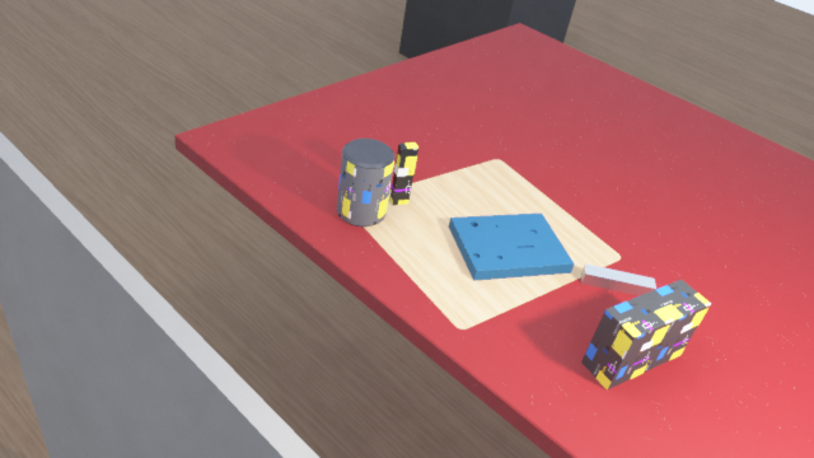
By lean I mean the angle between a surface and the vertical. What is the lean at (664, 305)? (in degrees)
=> 90°
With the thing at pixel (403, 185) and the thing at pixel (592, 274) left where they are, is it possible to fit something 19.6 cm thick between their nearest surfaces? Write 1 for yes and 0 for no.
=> 1
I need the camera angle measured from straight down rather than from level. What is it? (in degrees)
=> 52°
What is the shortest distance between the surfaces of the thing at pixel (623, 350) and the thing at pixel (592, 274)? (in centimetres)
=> 6.4 cm
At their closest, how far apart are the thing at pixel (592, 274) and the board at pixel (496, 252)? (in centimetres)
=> 1.5 cm
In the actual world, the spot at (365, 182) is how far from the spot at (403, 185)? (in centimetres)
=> 10.0 cm
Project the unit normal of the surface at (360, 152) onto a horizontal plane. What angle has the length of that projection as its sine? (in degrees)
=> 0°
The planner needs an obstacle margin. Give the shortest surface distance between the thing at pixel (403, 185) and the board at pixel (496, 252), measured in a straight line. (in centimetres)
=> 7.6 cm
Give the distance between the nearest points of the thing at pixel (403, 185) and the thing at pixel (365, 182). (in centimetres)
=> 1.7 cm
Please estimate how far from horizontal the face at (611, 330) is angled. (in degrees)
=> 90°
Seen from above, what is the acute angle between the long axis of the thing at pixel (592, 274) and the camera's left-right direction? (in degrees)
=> 9°
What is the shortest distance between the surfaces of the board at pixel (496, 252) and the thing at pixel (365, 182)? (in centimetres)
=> 9.5 cm
